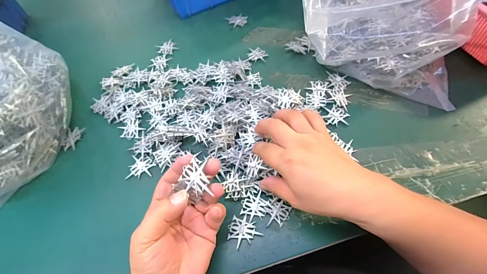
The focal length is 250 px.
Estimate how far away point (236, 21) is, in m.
0.471
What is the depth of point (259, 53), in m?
0.424
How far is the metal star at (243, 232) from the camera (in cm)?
29.4
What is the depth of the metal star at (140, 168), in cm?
34.1
